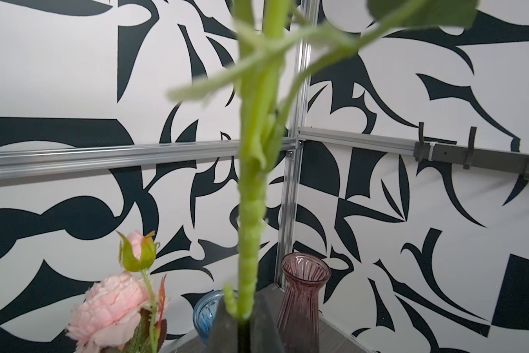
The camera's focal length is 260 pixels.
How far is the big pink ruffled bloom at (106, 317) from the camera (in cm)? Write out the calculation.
Actual span ≈ 4.6 cm
Edges: (90, 288), (122, 344)
Span in pixels = √((122 - 90)² + (344 - 288)²) = 64 px
Distance from the camera = focal length × actual span / span in pixels = 260 × 4.6 / 64 = 18.7 cm
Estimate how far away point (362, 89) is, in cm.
64.4
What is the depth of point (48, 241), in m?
0.42
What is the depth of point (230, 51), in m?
0.59
